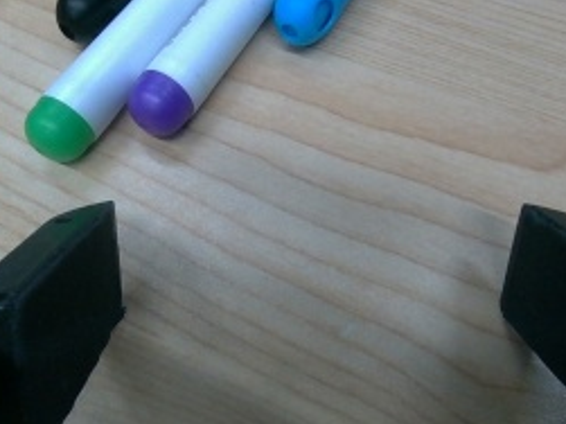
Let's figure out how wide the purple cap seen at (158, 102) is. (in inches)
0.5 in.
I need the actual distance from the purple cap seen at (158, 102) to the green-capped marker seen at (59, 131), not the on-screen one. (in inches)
0.9 in.
